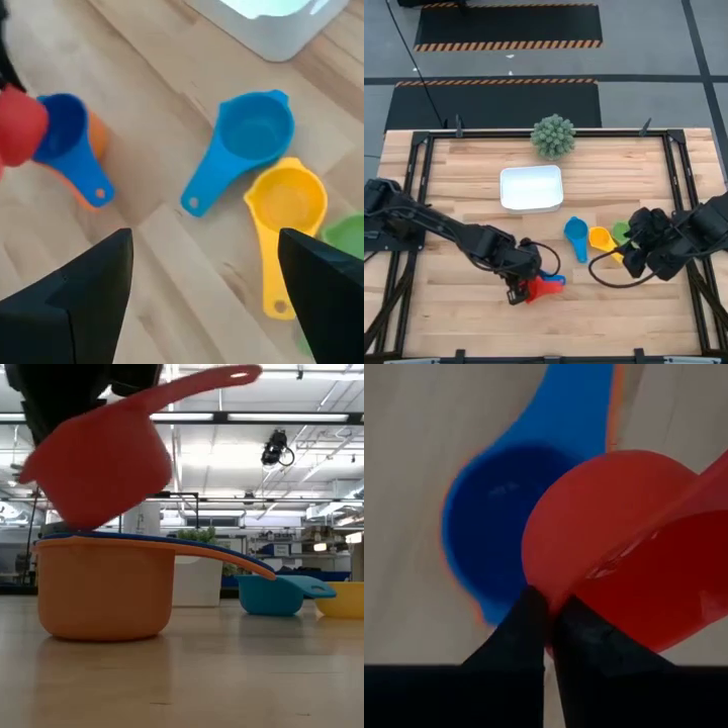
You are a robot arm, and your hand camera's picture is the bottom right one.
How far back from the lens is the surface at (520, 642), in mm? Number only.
67
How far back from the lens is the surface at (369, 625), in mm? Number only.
170
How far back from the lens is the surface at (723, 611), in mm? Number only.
122
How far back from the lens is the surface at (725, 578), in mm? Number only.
119
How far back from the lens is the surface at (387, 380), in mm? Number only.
167
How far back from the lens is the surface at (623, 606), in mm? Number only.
127
